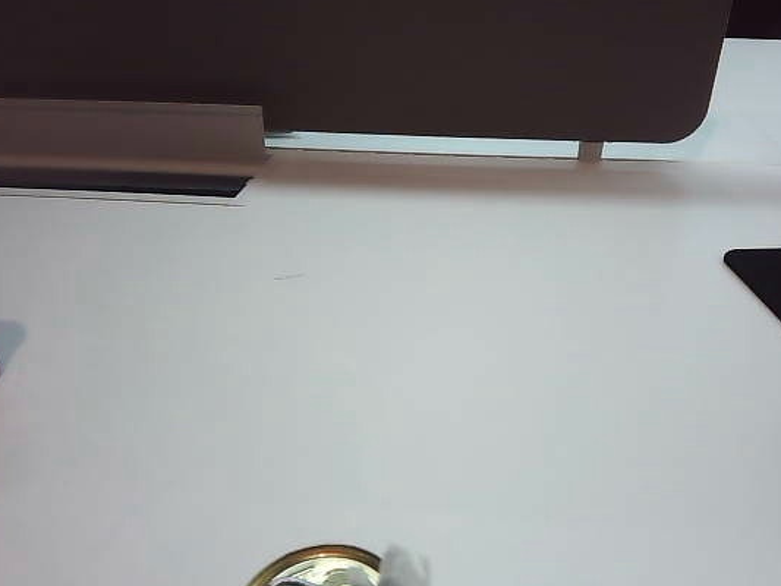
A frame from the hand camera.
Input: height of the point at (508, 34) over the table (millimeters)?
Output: 120 mm
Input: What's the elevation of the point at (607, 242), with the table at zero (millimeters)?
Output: 0 mm
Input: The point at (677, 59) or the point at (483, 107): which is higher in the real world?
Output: the point at (677, 59)
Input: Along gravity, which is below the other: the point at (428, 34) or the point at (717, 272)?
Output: the point at (717, 272)
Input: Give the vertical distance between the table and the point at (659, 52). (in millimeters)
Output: 107 mm
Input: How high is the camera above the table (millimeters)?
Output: 221 mm
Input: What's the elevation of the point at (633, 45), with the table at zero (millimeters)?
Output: 112 mm
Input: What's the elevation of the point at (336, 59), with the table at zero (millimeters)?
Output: 94 mm
